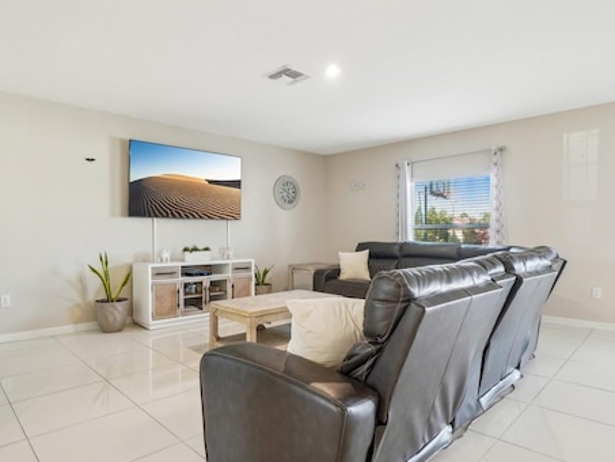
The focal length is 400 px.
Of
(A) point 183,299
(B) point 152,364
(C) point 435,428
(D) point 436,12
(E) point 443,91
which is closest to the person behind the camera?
(C) point 435,428

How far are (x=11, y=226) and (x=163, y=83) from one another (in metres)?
2.10

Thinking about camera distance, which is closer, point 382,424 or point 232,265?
point 382,424

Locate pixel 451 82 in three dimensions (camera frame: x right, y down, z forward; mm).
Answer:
(1339, -1379, 3728)

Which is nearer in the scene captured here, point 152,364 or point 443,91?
point 152,364

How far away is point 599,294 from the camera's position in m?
4.37

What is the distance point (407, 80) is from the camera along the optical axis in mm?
3684

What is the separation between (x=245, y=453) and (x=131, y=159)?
3994mm

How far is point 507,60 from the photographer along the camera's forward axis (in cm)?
326

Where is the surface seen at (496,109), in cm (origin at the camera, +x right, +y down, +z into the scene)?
(214, -137, 454)

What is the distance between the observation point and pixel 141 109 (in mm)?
4526

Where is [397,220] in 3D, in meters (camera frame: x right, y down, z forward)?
(1.39, -0.15, 6.15)

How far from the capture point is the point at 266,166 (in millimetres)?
6309

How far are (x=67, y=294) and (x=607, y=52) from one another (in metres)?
5.48

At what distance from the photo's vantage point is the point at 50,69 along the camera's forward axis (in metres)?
3.44

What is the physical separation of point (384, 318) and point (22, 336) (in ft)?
13.7

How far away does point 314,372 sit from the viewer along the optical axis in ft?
4.78

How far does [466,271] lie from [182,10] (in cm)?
229

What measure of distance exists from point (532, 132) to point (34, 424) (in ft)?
18.1

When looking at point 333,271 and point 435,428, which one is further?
point 333,271

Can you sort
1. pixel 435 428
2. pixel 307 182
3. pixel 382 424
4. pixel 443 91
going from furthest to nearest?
1. pixel 307 182
2. pixel 443 91
3. pixel 435 428
4. pixel 382 424

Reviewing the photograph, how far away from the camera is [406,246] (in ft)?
18.0

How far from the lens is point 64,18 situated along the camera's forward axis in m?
2.63
